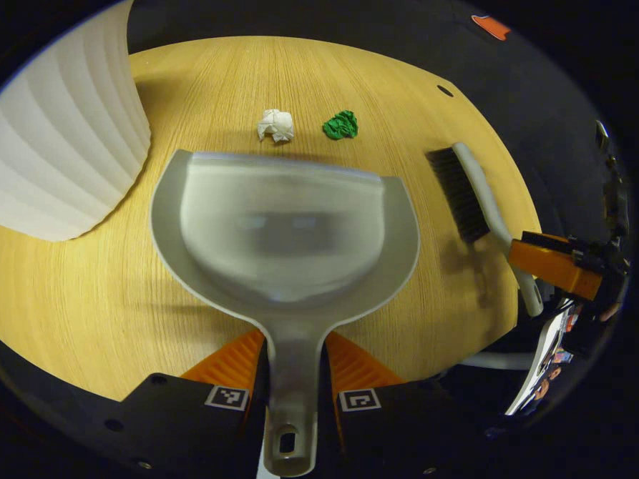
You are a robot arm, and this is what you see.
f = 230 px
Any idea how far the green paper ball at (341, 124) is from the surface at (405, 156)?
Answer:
About 4in.
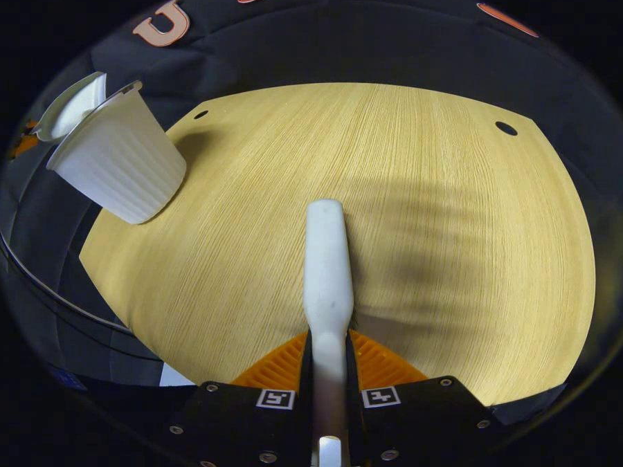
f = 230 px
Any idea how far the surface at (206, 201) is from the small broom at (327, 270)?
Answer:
About 7in.
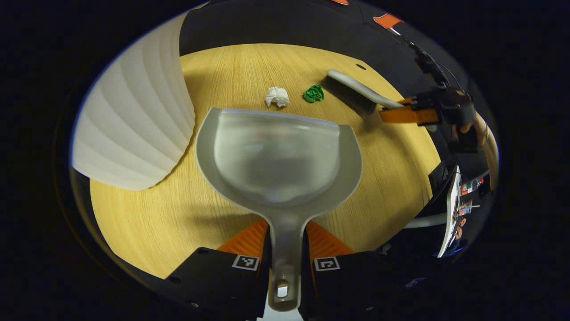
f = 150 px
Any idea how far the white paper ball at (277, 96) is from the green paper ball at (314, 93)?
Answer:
About 3in.
